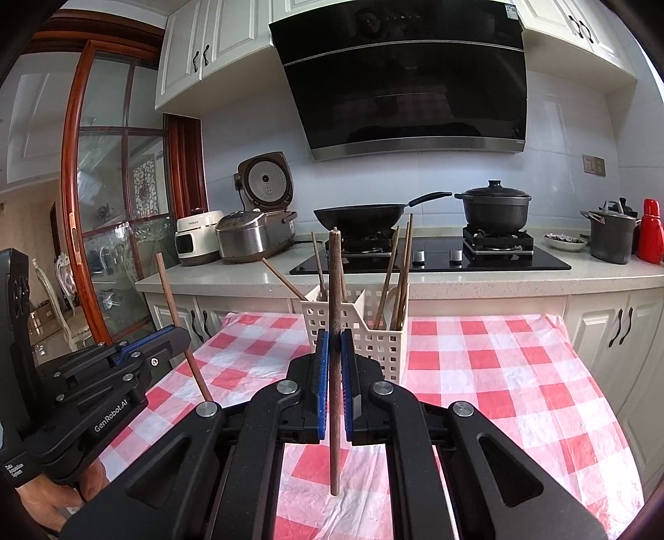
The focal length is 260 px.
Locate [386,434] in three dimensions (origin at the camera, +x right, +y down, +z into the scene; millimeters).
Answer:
(16, 48, 66)

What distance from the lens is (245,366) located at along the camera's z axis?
1.544 feet

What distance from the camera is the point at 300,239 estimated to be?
1.214m

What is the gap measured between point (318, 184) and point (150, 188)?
3.169ft

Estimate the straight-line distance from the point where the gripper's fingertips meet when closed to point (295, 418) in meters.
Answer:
0.062

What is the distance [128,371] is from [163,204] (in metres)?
1.503

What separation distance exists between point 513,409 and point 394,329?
0.233 m

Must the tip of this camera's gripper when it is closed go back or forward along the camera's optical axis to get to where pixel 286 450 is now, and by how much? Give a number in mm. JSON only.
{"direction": "forward", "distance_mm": 145}

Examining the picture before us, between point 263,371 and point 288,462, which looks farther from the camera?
point 263,371

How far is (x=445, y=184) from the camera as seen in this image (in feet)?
3.249

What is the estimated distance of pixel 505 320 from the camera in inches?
19.51

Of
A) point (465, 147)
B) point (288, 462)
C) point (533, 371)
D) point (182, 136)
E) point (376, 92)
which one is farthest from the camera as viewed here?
point (182, 136)

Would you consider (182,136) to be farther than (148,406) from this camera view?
Yes

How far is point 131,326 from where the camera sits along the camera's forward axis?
3.292 feet

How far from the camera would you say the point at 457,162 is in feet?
3.097

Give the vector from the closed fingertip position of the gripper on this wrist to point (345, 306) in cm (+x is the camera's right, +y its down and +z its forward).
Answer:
(1.6, 0.8, 22.4)

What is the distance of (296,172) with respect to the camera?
1.166 m

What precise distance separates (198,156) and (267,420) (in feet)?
5.301

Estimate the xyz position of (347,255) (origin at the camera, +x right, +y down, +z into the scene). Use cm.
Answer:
(4.4, -6.0, 81.0)

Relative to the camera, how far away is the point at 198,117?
118.3cm

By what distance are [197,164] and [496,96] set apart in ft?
5.072

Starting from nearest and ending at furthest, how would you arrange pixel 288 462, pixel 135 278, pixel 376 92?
1. pixel 288 462
2. pixel 376 92
3. pixel 135 278

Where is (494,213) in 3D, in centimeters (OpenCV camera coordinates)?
(47.7, -18.2, 63.7)

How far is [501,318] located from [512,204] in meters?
0.344

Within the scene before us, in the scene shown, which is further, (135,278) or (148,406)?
(135,278)

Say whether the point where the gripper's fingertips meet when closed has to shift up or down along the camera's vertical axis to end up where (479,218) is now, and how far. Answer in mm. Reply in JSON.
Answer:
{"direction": "up", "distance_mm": 209}

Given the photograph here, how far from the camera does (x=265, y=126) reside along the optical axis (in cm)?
113.0
